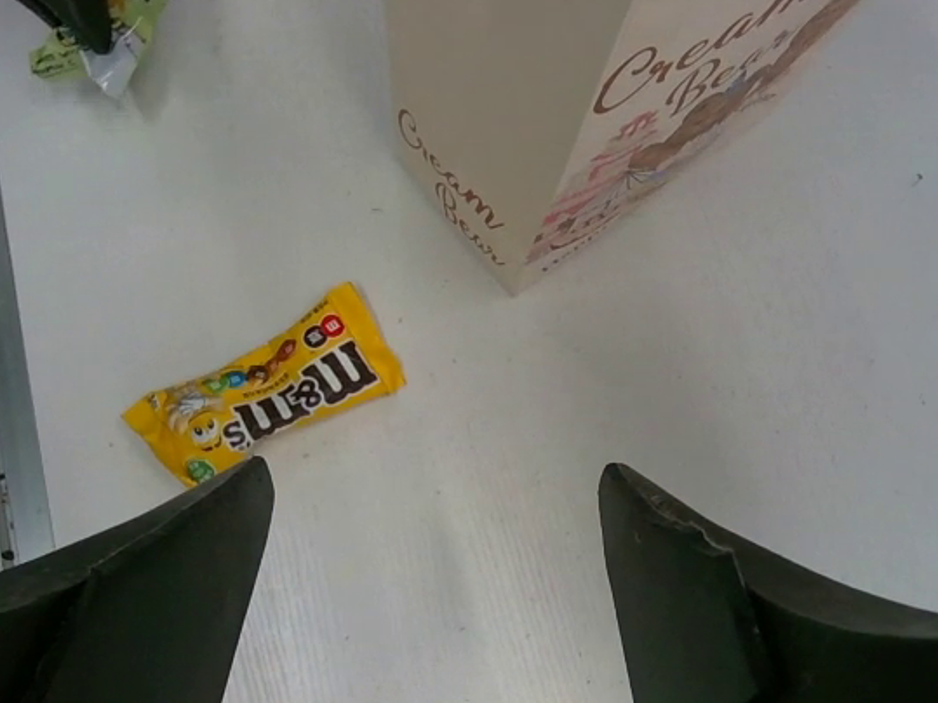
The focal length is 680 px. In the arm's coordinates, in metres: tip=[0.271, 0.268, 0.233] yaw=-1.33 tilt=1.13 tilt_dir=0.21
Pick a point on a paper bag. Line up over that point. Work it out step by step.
Paper bag: pixel (554, 96)
Going straight down, the gripper lands at: (421, 533)
Gap right in the picture ≈ 0.038 m
Gap up in the picture ≈ 0.134 m
Picture right, in the arm's axes = (cos(yaw), sin(yaw)) = (cos(-1.33), sin(-1.33)) = (0.238, -0.971)
Picture up, in the arm's axes = (-sin(yaw), cos(yaw)) = (0.971, 0.238)
Move = gap right × picture right + gap up × picture up = 0.038 × (0.238, -0.971) + 0.134 × (0.971, 0.238) = (0.139, -0.005) m
New position = tip + move = (0.271, 0.268) + (0.139, -0.005) = (0.410, 0.263) m
Length of the move = √(0.139² + (-0.005)²) = 0.139 m
Lined up already (within 0.02 m)? 0.139 ≥ 0.02, so no
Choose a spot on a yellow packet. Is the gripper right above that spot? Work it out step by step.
Yellow packet: pixel (329, 366)
Going straight down, the gripper lands at: (421, 533)
Gap right in the picture ≈ -0.049 m
Gap up in the picture ≈ 0.082 m
Picture right, in the arm's axes = (cos(yaw), sin(yaw)) = (cos(-1.33), sin(-1.33)) = (0.238, -0.971)
Picture up, in the arm's axes = (-sin(yaw), cos(yaw)) = (0.971, 0.238)
Move = gap right × picture right + gap up × picture up = -0.049 × (0.238, -0.971) + 0.082 × (0.971, 0.238) = (0.068, 0.067) m
New position = tip + move = (0.271, 0.268) + (0.068, 0.067) = (0.339, 0.335) m
Length of the move = √(0.068² + 0.067²) = 0.095 m
Lined up (within 0.02 m)? 0.095 ≥ 0.02, so no
